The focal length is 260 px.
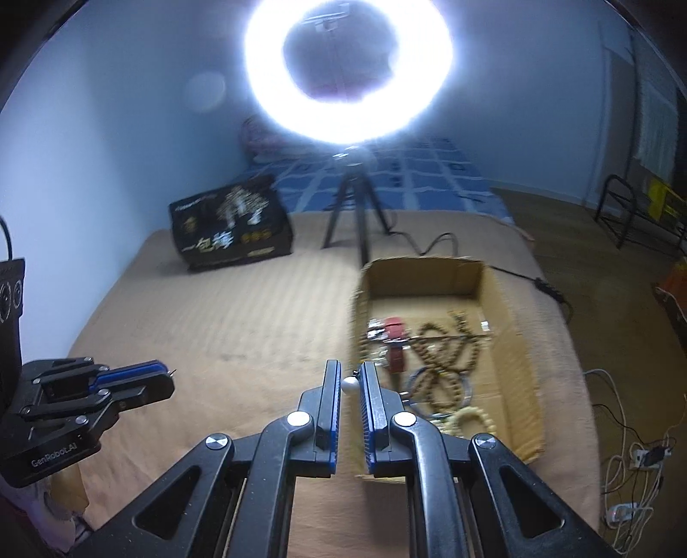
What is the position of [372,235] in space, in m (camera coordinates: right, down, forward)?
(0.052, -0.123, 0.506)

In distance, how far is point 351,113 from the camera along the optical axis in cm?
29.2

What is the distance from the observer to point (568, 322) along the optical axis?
0.658 meters

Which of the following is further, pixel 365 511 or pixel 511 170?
pixel 511 170

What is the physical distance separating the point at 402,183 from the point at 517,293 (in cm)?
49.9

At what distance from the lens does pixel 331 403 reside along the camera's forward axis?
0.088 m

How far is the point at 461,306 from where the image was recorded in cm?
34.2

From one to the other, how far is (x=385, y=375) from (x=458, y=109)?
5.235 feet

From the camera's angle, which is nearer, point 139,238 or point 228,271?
point 228,271

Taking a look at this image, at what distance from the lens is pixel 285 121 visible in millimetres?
311

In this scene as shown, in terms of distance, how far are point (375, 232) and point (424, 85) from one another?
0.310m

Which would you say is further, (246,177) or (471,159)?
(471,159)

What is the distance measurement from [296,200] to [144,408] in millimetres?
623

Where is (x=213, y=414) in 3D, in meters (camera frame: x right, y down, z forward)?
(-0.161, 0.142, 0.270)

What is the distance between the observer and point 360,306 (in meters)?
0.313

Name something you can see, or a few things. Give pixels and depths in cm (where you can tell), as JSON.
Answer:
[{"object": "cardboard box", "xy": [515, 365], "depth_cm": 23.3}, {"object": "red-strapped watch", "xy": [393, 335], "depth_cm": 25.8}, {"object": "blue bangle", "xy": [414, 389]}]

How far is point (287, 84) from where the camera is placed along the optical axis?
0.275m

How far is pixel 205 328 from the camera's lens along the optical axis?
374mm
